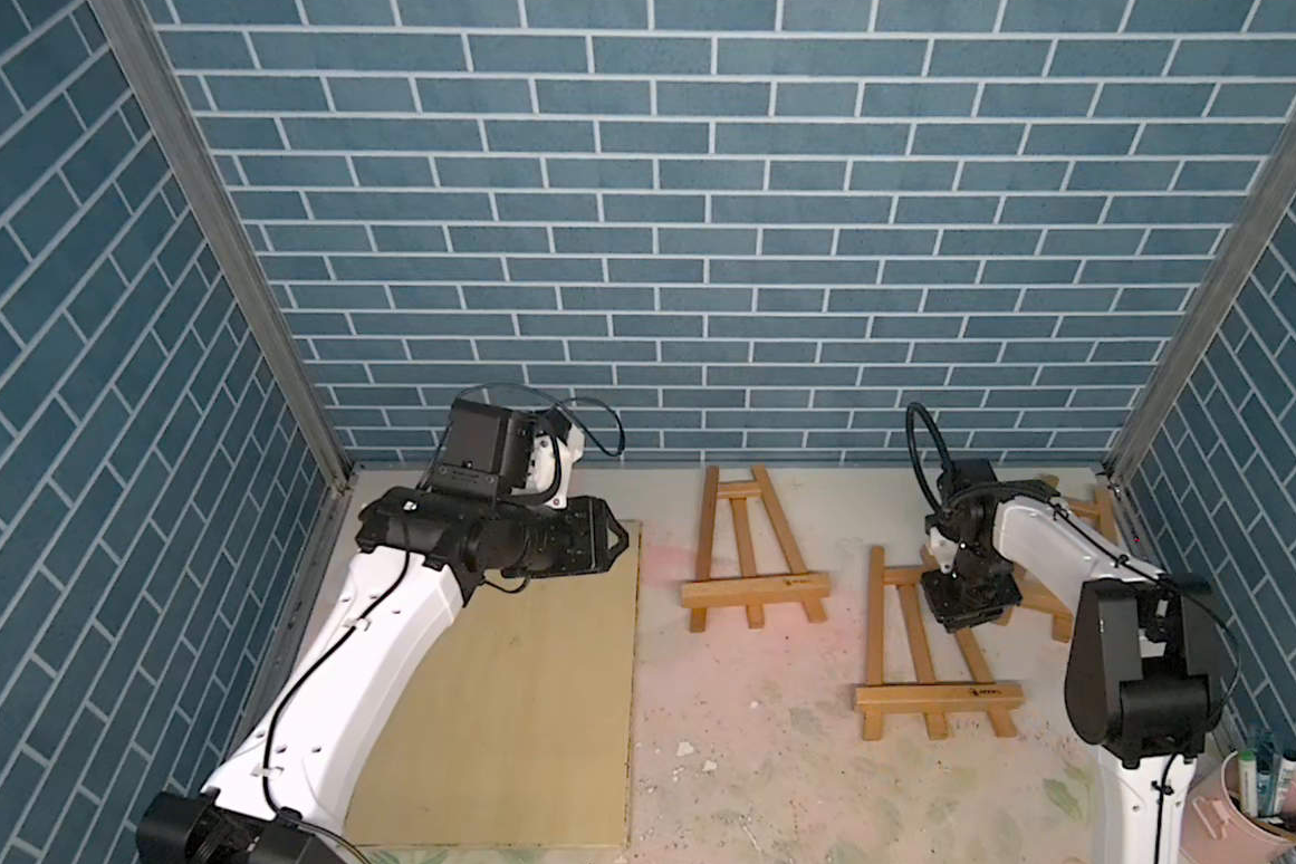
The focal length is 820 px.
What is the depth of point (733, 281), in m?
1.026
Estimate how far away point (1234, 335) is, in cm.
102.2
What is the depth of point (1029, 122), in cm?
88.5
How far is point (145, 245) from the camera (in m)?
0.843
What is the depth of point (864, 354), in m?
1.113
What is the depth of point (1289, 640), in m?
0.917
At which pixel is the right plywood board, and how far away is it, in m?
(515, 729), 0.940 m
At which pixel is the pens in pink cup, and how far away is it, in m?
(1266, 773), 0.824 m
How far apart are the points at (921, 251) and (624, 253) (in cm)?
36.2
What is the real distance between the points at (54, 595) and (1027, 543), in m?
0.864
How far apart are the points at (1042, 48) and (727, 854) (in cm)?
88.9
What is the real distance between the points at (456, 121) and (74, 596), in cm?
59.9
